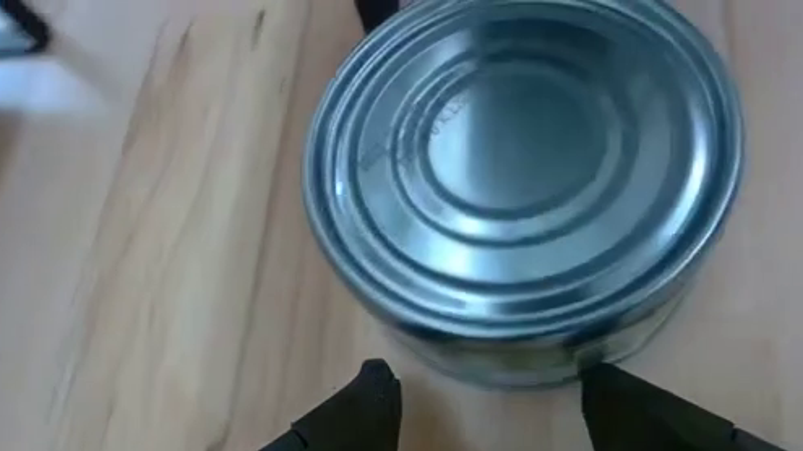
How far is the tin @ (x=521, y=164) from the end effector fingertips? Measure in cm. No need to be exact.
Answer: 5
